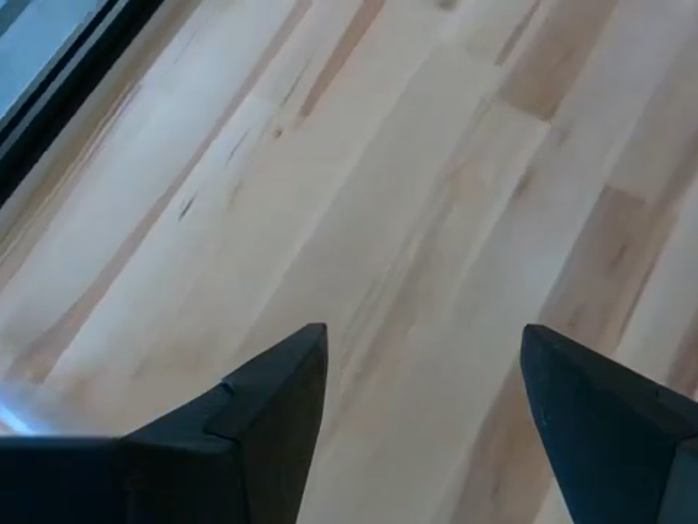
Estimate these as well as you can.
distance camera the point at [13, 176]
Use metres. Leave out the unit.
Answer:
0.318
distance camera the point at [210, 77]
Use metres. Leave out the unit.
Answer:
0.321
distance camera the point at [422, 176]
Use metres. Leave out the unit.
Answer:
0.281
